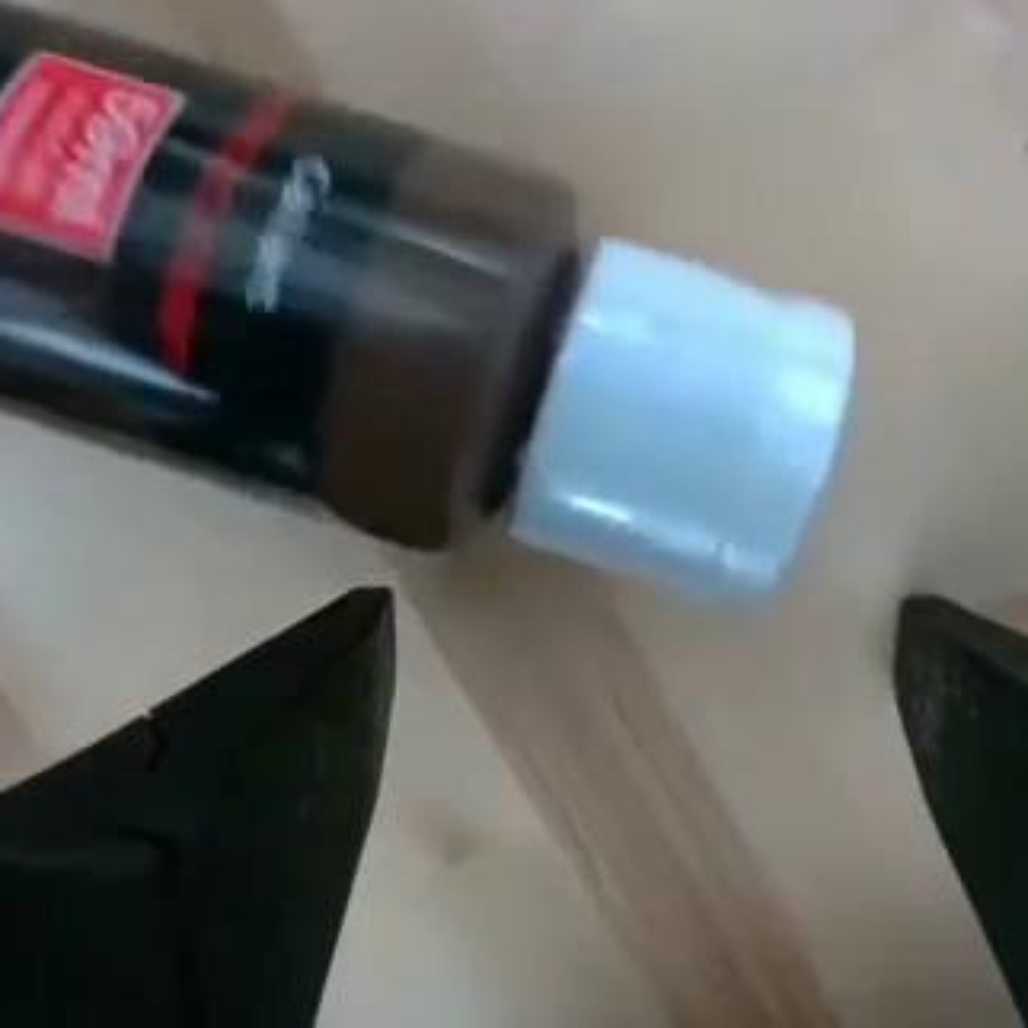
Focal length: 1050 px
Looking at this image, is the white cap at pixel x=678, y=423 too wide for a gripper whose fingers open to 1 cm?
yes

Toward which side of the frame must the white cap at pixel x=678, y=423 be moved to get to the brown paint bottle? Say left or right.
left

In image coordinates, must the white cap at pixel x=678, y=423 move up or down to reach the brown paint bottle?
up

